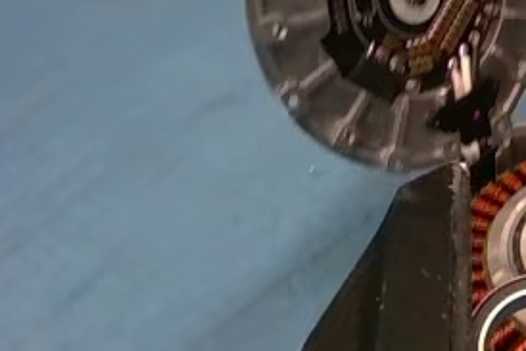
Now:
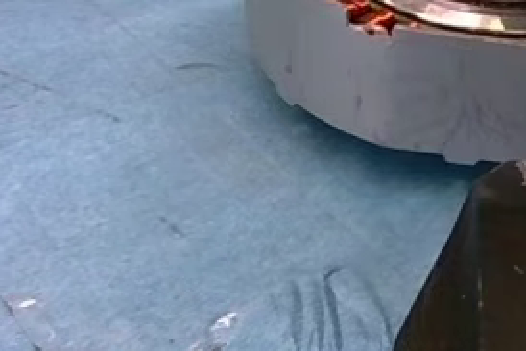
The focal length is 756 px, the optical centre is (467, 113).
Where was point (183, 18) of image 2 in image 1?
hidden
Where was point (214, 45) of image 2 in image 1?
out of view
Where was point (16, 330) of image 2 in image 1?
out of view
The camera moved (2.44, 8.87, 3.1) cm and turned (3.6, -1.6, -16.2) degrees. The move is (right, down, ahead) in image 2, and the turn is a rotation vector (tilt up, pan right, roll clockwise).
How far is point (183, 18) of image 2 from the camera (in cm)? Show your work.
Same point in image 1: hidden, so can't triangulate
Depth by eye ≈ 17.1 cm
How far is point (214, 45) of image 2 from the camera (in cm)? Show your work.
Same point in image 1: out of view, so can't triangulate
Depth by eye ≈ 16.4 cm
